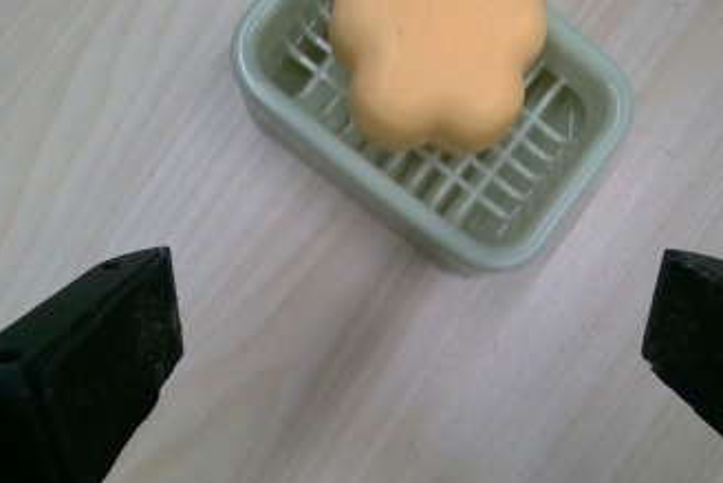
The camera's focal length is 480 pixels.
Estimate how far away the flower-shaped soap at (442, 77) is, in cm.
14.0
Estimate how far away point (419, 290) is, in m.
0.185
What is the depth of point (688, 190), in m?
0.191
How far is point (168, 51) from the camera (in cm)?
18.1
